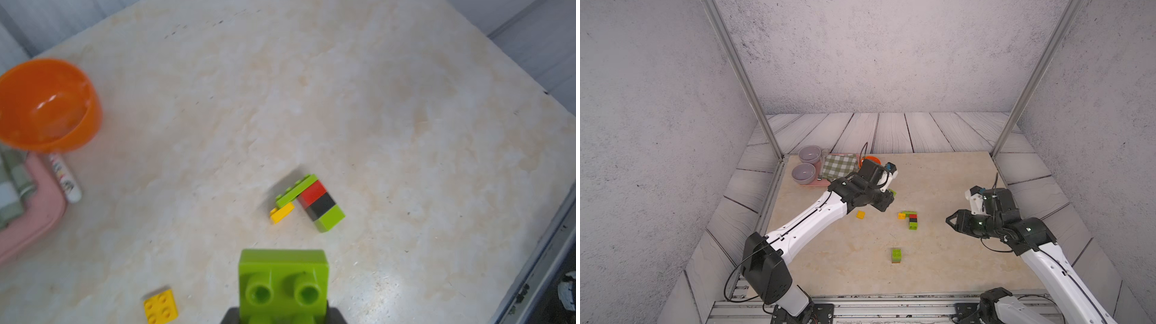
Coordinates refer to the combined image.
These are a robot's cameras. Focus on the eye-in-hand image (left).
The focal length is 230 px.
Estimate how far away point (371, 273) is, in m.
0.311
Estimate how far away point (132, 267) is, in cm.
28.0
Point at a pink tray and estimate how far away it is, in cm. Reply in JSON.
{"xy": [22, 229], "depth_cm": 26.8}
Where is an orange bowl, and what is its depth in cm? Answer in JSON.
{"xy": [42, 105], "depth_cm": 30.1}
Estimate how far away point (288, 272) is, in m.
0.078
